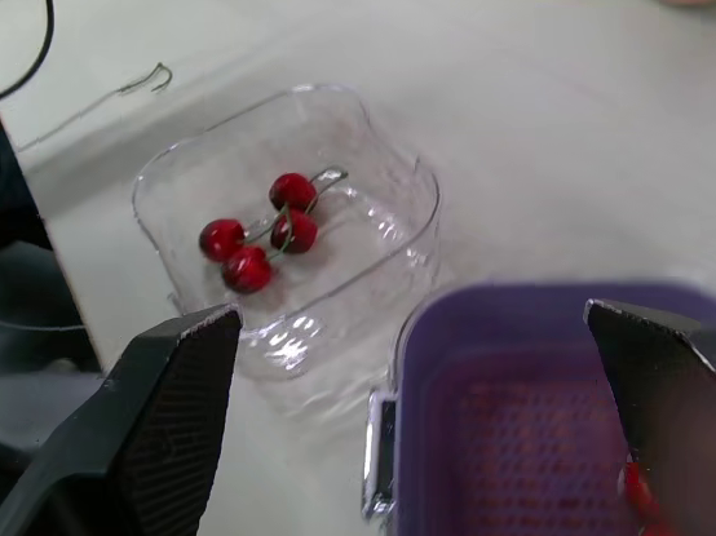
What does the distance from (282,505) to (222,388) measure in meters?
0.191

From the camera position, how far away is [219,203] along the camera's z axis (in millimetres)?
380

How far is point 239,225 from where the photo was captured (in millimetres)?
337

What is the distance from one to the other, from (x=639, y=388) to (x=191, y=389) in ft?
0.234

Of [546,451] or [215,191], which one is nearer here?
[546,451]

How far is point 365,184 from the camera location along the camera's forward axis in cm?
36.1

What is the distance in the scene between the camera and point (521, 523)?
215 mm

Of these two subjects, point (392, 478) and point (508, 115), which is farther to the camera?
point (508, 115)

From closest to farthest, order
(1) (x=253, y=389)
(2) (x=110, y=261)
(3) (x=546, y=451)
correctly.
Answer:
(3) (x=546, y=451) → (1) (x=253, y=389) → (2) (x=110, y=261)

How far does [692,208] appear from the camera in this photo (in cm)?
30.2

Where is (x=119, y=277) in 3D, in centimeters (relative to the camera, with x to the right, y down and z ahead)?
(-16.9, 0.7, 36.2)

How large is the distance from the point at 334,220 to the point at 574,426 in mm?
198

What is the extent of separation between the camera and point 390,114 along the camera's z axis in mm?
398

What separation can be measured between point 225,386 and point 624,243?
27.8 cm

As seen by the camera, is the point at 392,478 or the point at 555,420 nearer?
the point at 392,478

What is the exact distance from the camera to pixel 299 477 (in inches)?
10.13

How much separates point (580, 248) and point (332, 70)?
0.268m

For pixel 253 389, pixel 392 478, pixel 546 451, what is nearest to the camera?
pixel 392 478

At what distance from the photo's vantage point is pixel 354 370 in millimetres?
284

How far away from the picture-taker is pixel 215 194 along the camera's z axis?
38.6 centimetres

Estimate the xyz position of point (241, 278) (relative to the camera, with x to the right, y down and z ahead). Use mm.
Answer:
(-72, 7, 314)

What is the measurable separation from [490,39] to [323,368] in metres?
0.321

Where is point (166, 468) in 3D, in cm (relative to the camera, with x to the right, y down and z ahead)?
(-2.5, 2.6, 6.6)
